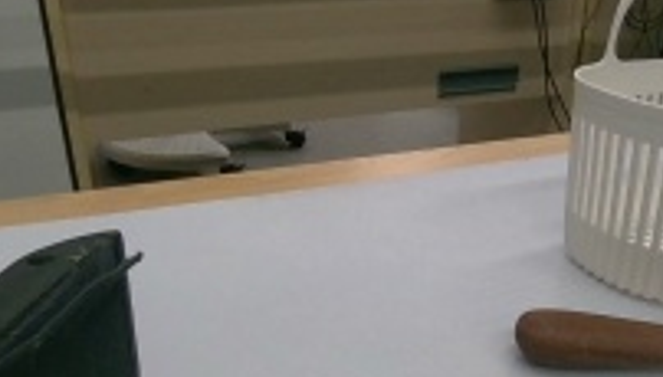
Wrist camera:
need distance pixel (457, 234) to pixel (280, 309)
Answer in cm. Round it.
about 12 cm

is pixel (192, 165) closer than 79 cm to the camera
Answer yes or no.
no

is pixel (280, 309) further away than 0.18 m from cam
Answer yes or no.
yes

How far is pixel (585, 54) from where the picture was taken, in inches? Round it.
about 67 in

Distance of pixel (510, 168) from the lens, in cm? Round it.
about 51 cm

